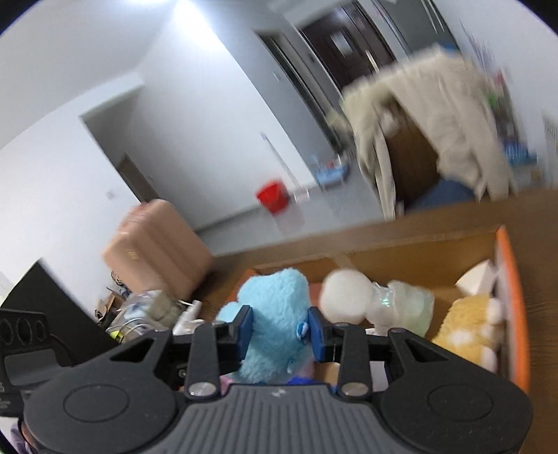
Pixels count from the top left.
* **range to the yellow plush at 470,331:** 5.4 in.
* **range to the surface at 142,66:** 92.5 in.
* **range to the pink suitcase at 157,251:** 20.7 in.
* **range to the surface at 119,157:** 149.6 in.
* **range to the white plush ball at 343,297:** 10.6 in.
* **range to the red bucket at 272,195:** 113.1 in.
